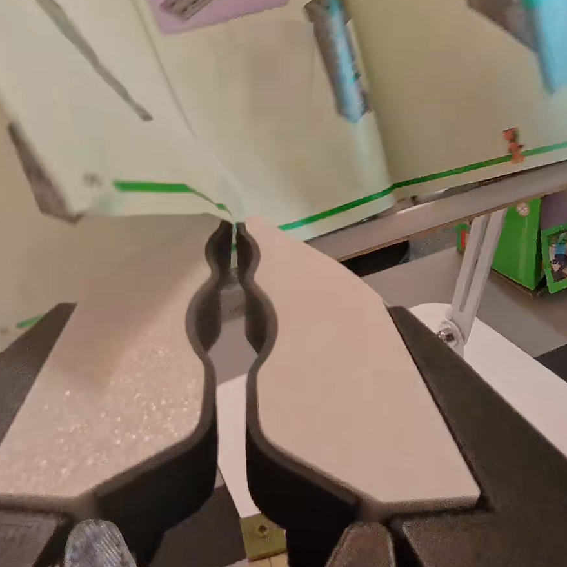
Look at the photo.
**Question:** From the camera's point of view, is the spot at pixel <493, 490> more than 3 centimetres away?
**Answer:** yes

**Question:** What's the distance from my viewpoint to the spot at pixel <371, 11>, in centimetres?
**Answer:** 21.4 centimetres

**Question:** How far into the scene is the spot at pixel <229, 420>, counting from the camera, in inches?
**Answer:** 14.2 inches

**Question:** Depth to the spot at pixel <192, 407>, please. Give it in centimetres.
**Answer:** 7.5 centimetres

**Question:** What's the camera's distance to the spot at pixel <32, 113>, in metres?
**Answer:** 0.076 metres

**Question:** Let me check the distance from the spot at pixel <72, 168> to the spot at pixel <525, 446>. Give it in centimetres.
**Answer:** 7.7 centimetres

